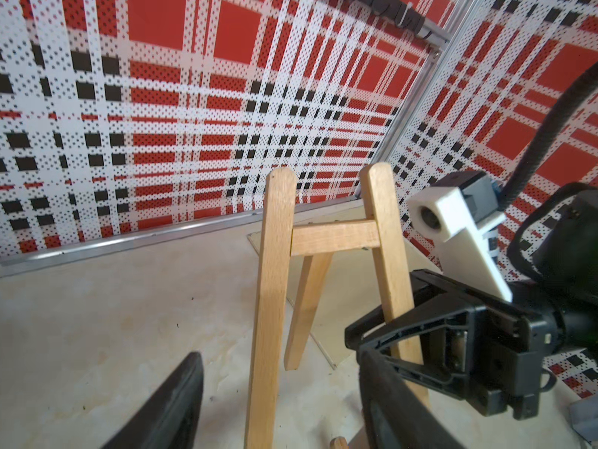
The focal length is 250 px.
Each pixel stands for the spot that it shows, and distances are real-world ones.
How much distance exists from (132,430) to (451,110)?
0.850 m

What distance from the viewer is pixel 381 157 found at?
84.2cm

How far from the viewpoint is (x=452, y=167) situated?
72.5 centimetres

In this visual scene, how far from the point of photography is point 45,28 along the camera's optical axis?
0.253 meters

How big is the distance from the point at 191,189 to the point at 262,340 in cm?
43.7

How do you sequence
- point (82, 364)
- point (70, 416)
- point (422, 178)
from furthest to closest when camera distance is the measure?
point (422, 178)
point (82, 364)
point (70, 416)

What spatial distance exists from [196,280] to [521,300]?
0.424 m

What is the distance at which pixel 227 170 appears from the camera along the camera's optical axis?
1.803 ft

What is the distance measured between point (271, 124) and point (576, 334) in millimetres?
509

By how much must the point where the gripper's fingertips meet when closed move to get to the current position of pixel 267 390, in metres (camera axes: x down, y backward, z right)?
(0.057, -0.077, -0.015)

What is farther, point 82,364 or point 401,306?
point 82,364

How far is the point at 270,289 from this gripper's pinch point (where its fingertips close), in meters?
0.069

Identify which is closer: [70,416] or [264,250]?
[264,250]

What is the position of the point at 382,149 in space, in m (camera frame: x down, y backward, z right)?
(-0.226, -0.837, 0.267)

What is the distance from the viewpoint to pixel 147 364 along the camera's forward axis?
325 mm

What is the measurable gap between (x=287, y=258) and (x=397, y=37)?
0.631 m

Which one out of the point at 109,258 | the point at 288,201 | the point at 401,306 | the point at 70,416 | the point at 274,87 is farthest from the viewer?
the point at 274,87

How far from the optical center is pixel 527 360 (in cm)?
16.4

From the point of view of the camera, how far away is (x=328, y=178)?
2.605 ft

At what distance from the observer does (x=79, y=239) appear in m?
0.432

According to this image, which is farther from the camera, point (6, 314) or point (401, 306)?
point (6, 314)

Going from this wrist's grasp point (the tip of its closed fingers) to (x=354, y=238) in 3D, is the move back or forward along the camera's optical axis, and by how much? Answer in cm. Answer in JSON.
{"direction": "forward", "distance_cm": 7.7}

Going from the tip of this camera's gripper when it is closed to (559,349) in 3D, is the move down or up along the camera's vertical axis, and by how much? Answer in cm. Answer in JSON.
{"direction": "down", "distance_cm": 3.2}

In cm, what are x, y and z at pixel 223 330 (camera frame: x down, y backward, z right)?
(15.7, -39.5, -12.1)

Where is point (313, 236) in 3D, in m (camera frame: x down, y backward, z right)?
(0.007, -0.166, 0.009)

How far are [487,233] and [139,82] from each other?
0.435 m

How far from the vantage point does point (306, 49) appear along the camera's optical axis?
0.467 meters
